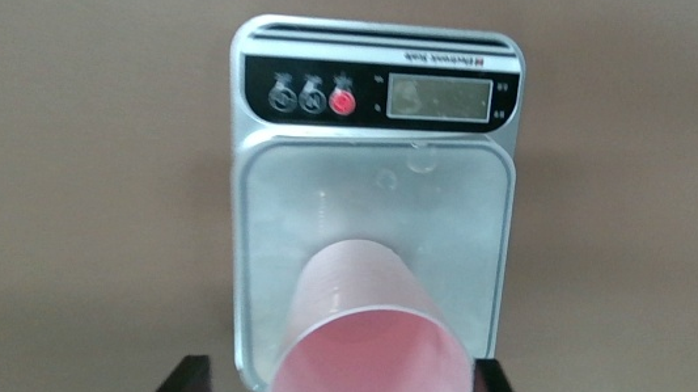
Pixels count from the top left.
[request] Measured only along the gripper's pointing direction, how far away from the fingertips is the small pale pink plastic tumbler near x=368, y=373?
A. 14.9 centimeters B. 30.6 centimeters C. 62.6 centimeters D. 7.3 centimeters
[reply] D
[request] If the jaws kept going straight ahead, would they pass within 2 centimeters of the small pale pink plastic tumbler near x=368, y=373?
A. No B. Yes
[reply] A
